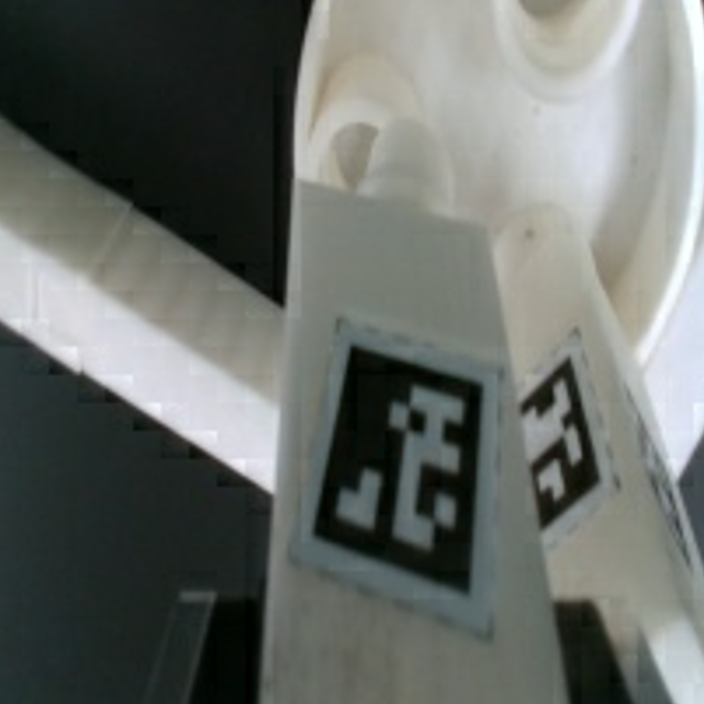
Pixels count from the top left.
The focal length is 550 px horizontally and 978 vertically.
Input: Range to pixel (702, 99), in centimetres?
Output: I'd estimate 12.1 cm.
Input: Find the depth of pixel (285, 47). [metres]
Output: Approximately 0.165 m.
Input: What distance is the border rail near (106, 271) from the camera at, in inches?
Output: The camera is 6.8 in from the border rail near (106, 271).
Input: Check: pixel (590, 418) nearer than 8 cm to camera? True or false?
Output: False.
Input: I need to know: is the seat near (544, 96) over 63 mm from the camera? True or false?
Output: True.
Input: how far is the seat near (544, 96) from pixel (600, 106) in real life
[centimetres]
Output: My estimate is 3.0 cm.
